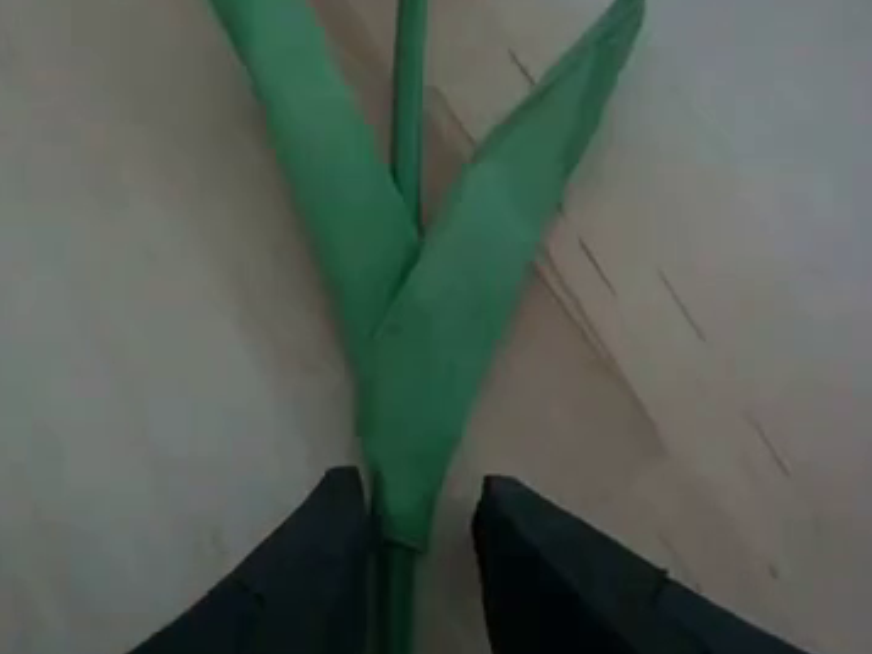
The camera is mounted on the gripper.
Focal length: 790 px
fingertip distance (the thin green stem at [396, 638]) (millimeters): 18
